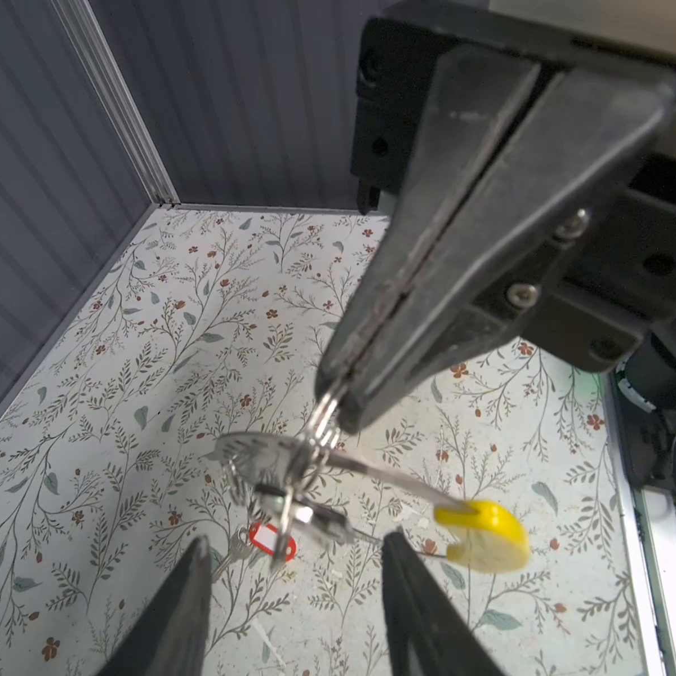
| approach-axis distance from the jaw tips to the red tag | 7 inches. |
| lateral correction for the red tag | Left. |
